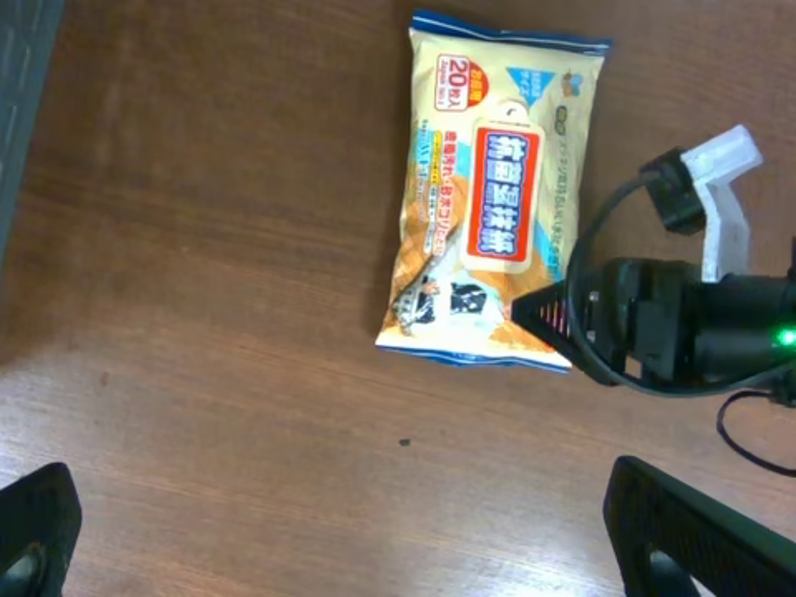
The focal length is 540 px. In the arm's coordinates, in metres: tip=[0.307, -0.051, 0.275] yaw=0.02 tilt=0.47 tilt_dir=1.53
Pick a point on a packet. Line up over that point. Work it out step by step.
Packet: at (495, 206)
Where the gripper would land: (331, 352)
Error right in the picture ≈ 0.105 m
Error up in the picture ≈ 0.098 m
Picture right, in the arm's axes = (cos(yaw), sin(yaw)) = (cos(0.02), sin(0.02)) = (1.000, 0.020)
Picture up, in the arm's axes = (-sin(yaw), cos(yaw)) = (-0.020, 1.000)
Move = error right * picture right + error up * picture up = 0.105 * (1.000, 0.020) + 0.098 * (-0.020, 1.000) = (0.103, 0.100) m
Goal = tip + move = (0.307, -0.051) + (0.103, 0.100) = (0.410, 0.049) m
Length of the move = sqrt(0.103^2 + 0.100^2) = 0.144 m
Already lined up (within 0.02 m)? 0.144 >= 0.02, so no
